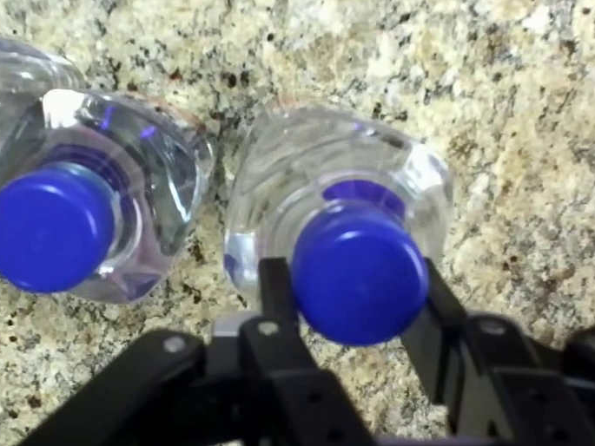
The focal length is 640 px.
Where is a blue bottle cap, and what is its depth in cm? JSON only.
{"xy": [359, 268], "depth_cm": 13.9}
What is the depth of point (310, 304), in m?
0.142
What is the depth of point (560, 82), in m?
0.316
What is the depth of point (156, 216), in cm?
19.2
